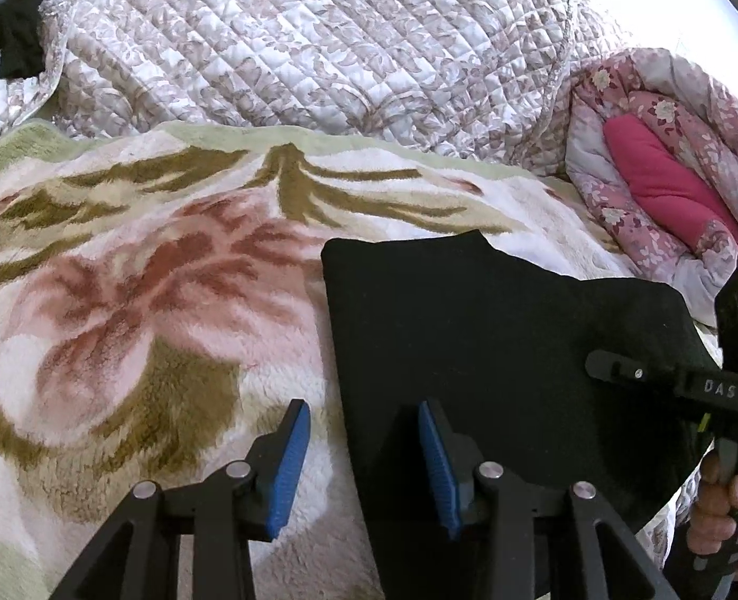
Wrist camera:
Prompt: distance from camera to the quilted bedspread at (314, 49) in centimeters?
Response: Approximately 32.5 centimeters.

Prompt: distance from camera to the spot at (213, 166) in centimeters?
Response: Approximately 26.8 centimeters.

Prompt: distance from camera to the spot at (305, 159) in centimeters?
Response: Approximately 31.0 centimeters.

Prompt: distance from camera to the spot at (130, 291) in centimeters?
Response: Approximately 15.2 centimeters.

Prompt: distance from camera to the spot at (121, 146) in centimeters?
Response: Approximately 21.2 centimeters.

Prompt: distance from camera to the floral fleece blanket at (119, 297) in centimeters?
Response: Approximately 14.9 centimeters.

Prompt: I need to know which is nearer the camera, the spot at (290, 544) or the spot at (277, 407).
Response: It's the spot at (290, 544).

